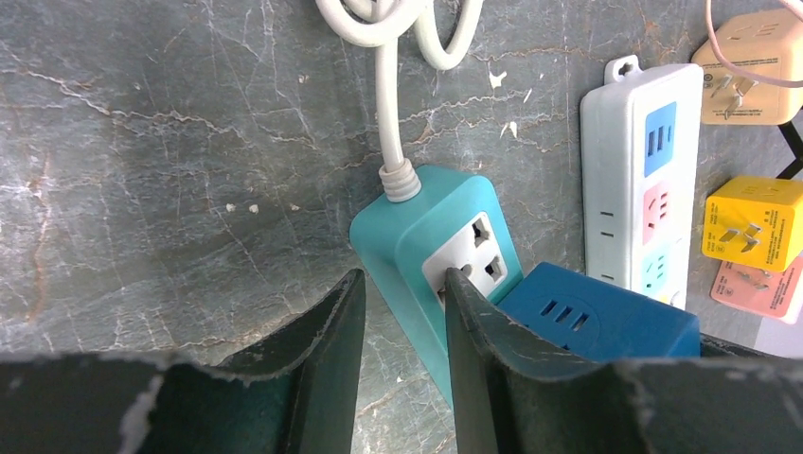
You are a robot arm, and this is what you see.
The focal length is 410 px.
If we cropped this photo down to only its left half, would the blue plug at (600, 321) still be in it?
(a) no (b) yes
a
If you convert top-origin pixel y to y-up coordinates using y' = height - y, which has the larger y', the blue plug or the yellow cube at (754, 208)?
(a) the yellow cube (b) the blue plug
a
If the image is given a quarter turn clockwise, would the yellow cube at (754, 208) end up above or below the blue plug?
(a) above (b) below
b
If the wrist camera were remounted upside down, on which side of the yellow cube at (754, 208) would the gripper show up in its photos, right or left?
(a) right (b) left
a
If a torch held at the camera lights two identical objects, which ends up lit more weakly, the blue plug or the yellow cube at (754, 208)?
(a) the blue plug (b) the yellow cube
b
